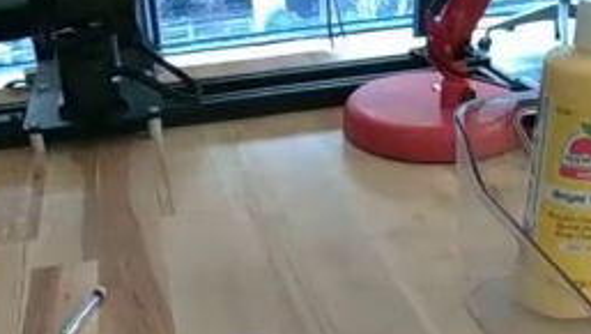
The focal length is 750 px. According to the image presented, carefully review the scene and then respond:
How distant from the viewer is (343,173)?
58.9cm

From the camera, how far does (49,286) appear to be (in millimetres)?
454

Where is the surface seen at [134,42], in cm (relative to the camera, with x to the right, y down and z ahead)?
(-15.1, -11.5, 69.4)

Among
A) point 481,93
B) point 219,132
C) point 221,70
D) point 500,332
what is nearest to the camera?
point 500,332

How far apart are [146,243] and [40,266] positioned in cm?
7.2

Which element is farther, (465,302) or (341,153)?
(341,153)

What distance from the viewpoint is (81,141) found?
670 millimetres

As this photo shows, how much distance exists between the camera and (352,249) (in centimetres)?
48.4

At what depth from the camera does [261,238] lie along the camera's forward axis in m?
0.503

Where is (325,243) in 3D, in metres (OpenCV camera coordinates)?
(0.018, 0.050, 0.494)

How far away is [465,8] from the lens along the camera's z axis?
578 millimetres

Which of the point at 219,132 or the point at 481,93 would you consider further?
the point at 219,132

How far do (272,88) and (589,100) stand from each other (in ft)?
1.321

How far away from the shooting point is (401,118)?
61.8cm

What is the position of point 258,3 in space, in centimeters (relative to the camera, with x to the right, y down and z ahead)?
(-18.4, -75.2, 355.6)

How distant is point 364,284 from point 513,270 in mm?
90

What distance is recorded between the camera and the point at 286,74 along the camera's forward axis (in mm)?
753

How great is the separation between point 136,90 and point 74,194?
159 millimetres

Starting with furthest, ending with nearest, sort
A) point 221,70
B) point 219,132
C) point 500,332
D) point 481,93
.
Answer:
point 221,70 > point 219,132 > point 481,93 > point 500,332

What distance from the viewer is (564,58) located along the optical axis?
1.201ft

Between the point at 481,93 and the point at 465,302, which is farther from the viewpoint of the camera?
the point at 481,93

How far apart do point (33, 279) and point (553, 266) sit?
1.006ft

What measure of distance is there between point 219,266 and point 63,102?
0.294 meters
